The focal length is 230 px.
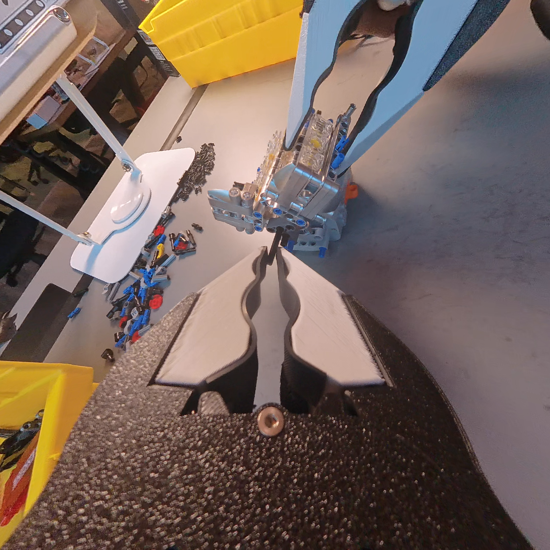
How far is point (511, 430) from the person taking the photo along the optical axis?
112 millimetres

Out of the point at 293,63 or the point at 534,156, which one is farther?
the point at 293,63

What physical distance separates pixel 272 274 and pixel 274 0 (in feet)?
1.106

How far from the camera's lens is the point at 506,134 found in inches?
6.67

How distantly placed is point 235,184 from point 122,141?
2365mm

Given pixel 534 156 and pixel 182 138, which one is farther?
pixel 182 138

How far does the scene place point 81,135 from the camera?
2.463 metres

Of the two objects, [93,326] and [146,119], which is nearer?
[93,326]

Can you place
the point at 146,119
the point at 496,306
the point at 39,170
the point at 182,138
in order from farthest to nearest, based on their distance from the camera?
1. the point at 39,170
2. the point at 146,119
3. the point at 182,138
4. the point at 496,306

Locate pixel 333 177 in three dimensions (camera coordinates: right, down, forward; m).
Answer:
(0.038, -0.064, 0.152)

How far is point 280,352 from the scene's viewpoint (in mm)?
174

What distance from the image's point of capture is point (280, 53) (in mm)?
334

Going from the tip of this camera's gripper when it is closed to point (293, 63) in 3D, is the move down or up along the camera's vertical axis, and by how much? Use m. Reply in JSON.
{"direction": "up", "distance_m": 0.290}

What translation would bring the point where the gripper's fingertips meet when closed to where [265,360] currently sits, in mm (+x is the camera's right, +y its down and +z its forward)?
(-7, 79, 23)

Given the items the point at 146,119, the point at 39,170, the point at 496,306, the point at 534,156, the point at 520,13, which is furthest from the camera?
the point at 39,170

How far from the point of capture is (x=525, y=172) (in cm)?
15.5

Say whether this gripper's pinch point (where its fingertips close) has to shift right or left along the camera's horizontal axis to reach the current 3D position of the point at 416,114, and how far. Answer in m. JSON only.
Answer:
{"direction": "right", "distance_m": 0.129}

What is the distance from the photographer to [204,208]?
282 millimetres

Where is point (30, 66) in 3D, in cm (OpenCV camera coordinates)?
(-21.5, -18.4, 20.3)

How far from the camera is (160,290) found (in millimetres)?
249

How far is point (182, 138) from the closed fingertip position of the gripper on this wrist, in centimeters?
34.9

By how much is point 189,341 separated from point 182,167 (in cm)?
33.4

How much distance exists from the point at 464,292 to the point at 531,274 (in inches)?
1.32

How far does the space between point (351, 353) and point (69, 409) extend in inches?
8.88

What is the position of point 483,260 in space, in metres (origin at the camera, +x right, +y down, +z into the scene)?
(0.131, -0.009, 0.145)

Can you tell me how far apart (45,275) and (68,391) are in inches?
12.22

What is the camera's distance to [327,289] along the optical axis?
0.326 ft
